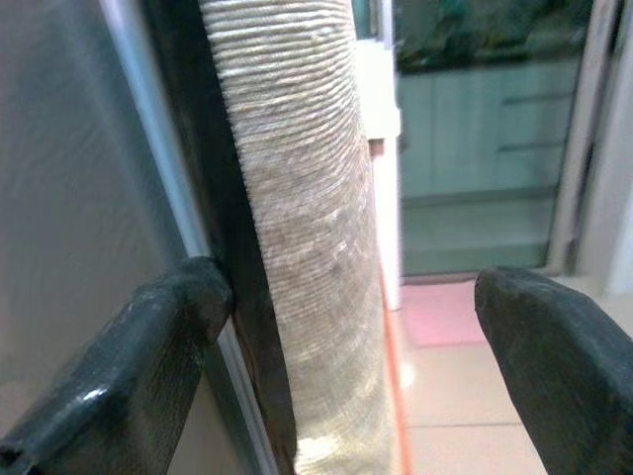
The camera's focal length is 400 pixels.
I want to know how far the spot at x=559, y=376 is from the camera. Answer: 6.8 centimetres
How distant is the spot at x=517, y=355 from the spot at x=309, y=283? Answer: 4.7 centimetres
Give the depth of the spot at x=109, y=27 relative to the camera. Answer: 8.0 centimetres
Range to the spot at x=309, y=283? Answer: 9.5 centimetres
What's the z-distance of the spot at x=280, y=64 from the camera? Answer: 7.4 centimetres
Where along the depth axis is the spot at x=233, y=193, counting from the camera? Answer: 8.2 centimetres
